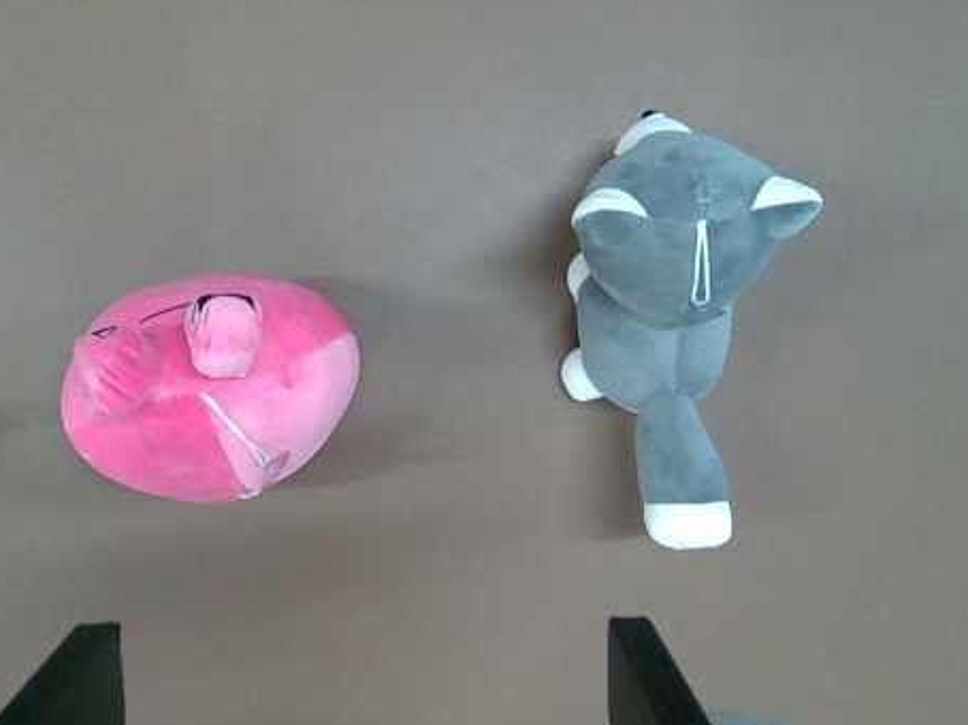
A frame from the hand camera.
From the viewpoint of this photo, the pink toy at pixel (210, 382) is forty-six centimetres away.
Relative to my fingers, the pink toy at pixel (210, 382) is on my left.
